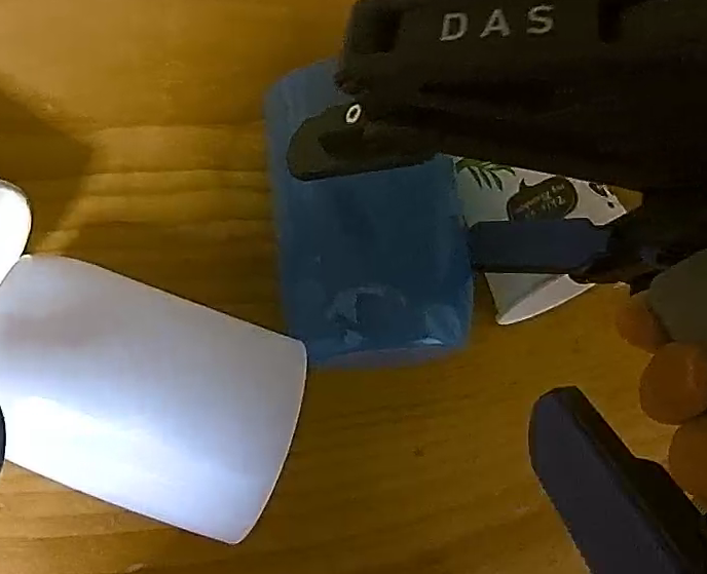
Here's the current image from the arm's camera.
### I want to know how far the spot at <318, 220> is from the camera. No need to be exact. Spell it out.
Twenty centimetres.

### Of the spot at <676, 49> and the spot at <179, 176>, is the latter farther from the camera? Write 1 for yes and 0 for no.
1

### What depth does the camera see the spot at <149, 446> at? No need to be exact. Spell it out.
Fifteen centimetres.

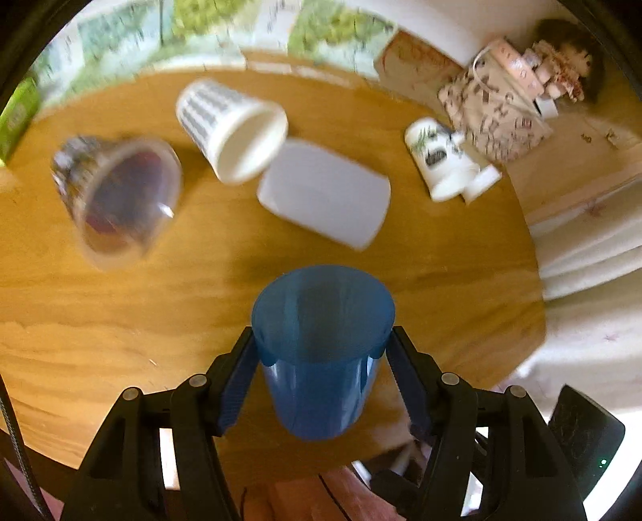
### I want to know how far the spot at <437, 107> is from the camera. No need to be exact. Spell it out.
Thirty-six centimetres.

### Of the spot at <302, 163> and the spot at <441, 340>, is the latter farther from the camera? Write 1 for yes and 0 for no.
1

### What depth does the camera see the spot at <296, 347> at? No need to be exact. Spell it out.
Nine centimetres.

